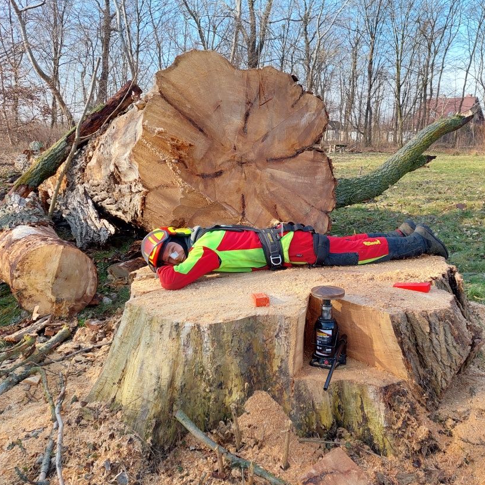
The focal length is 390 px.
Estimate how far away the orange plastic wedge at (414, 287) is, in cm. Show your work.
Endpoints: (393, 286), (431, 286)
Physical span ≈ 21.8 cm
Span in the image = 431 - 393 = 38 px
Depth = focal length * physical span / span in the image = 390 * 21.8 / 38 = 223.7 cm
